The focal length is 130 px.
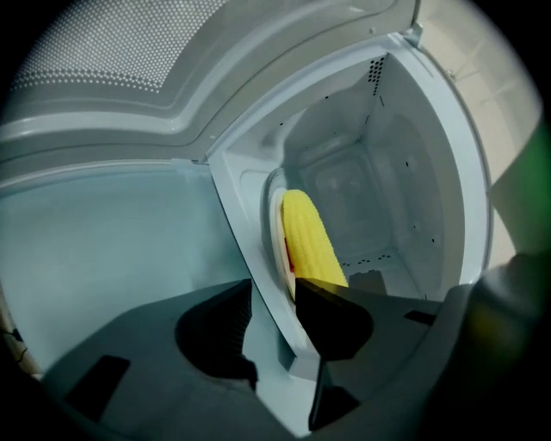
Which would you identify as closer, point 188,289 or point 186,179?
point 188,289

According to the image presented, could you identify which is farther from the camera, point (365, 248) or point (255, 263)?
point (365, 248)

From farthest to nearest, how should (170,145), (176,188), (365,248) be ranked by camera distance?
(365,248)
(176,188)
(170,145)

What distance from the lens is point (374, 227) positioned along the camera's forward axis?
0.927 feet

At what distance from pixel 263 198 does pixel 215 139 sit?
8.2cm

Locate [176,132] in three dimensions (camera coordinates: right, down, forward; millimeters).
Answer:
(-82, -73, 82)

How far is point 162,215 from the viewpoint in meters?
0.10

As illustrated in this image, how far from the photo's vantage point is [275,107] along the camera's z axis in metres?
0.09

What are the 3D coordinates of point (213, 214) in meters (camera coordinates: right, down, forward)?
(-0.070, -0.005, 0.144)

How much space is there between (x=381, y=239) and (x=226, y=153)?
0.38m

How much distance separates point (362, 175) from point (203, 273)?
0.36 metres

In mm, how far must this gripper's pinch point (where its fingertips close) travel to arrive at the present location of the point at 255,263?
34

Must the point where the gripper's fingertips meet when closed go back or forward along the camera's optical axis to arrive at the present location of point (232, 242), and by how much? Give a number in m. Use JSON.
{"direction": "forward", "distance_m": 0.041}

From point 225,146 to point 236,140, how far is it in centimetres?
1.3

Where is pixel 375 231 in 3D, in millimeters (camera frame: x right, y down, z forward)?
(258, 32, 283)

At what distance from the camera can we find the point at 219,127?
0.10 metres

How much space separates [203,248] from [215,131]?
0.376 ft

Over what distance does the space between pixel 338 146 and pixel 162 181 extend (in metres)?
0.33

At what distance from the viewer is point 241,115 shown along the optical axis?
9.6cm

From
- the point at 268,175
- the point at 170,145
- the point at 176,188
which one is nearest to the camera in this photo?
the point at 170,145

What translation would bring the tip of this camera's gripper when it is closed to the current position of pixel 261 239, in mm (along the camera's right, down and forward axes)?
(-21, -33, 18)

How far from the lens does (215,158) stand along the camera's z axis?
13.0 centimetres

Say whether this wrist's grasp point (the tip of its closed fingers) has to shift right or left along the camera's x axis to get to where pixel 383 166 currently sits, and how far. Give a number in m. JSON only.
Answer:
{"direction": "right", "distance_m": 0.227}

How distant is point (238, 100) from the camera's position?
0.08 m

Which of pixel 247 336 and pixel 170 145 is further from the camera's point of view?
pixel 247 336

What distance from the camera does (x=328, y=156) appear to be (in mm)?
286

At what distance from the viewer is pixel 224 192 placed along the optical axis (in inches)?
5.14
